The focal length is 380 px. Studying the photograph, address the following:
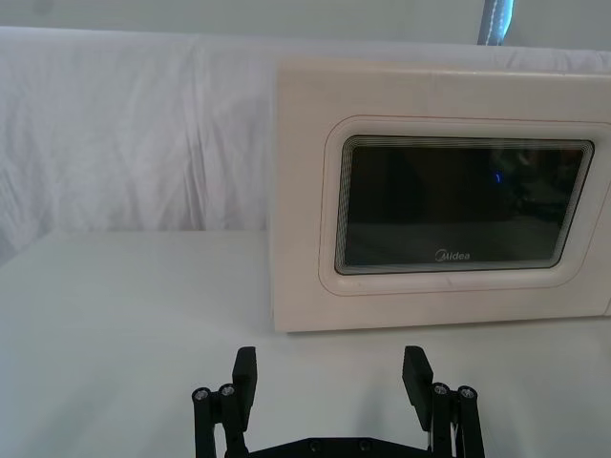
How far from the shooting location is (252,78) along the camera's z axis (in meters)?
0.614

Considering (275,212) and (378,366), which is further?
(378,366)

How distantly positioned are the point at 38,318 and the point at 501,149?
0.483m

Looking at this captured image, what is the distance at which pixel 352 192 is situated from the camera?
1.031 feet

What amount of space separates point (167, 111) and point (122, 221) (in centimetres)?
21.5

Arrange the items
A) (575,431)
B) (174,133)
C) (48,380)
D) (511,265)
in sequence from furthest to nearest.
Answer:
(174,133), (511,265), (48,380), (575,431)

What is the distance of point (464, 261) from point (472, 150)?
109mm

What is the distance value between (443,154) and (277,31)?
0.653 m

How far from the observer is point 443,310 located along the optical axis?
1.220 ft

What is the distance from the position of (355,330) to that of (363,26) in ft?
2.351

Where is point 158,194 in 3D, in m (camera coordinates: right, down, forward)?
(-0.264, -0.063, 0.664)

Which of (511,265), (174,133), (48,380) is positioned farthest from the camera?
(174,133)

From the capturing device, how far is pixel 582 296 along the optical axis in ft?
1.287

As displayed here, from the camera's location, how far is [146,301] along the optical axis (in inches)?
16.91

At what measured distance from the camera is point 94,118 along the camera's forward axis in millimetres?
612

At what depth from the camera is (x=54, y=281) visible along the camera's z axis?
18.29 inches

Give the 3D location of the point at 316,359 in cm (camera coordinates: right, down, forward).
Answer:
(0.8, 11.9, 34.8)

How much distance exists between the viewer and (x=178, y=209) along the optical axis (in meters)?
0.677

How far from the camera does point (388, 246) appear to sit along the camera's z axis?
34.3cm

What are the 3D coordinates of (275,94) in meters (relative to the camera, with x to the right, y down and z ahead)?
(-0.024, -0.098, 0.273)

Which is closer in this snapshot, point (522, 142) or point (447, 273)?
point (522, 142)

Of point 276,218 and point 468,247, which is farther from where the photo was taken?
point 468,247

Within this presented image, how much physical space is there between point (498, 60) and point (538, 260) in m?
0.427
